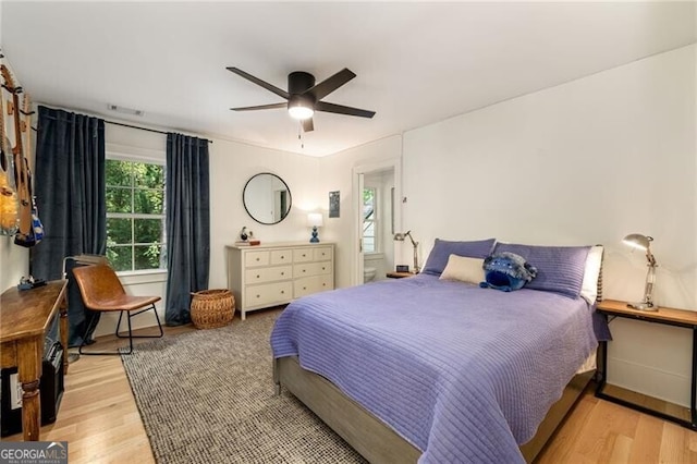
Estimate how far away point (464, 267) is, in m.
2.641
